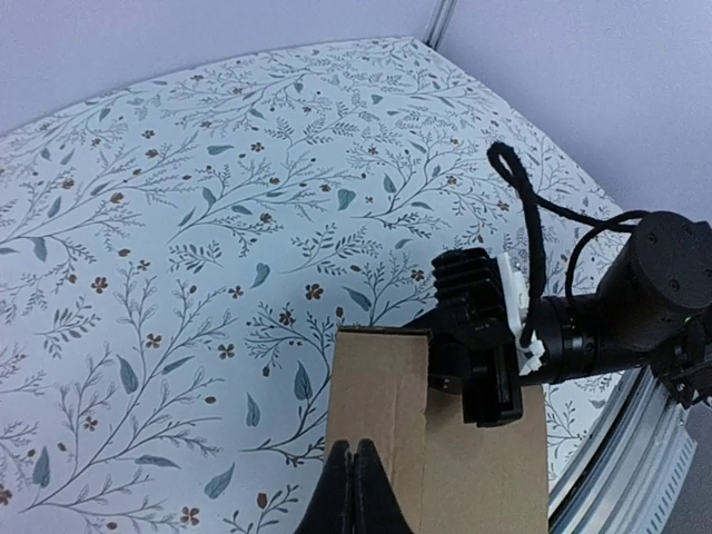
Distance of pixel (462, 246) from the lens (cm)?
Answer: Looks like 40.4 centimeters.
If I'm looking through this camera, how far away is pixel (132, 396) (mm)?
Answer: 247 millimeters.
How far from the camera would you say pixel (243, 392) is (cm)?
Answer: 27.2 centimeters.
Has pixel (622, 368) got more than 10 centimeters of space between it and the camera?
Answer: yes
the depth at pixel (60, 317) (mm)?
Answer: About 263 millimeters.
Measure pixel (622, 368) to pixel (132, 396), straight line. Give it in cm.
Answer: The distance is about 35.3 centimeters.
